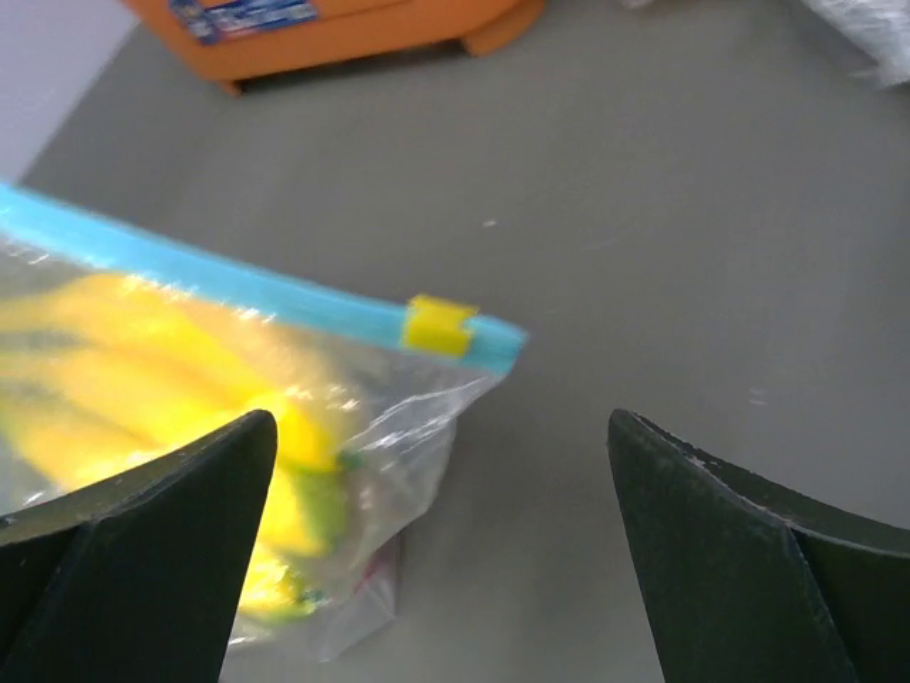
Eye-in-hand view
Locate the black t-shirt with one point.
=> black t-shirt not visible
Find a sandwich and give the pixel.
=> sandwich not visible
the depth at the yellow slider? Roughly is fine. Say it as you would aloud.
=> ten centimetres
